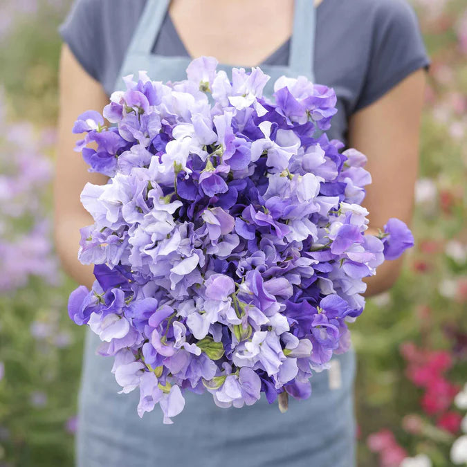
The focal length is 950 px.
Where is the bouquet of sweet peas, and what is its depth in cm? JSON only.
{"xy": [223, 236], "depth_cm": 90.3}
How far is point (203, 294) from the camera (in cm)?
89.6
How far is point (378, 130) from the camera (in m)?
1.263
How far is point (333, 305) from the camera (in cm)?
91.1
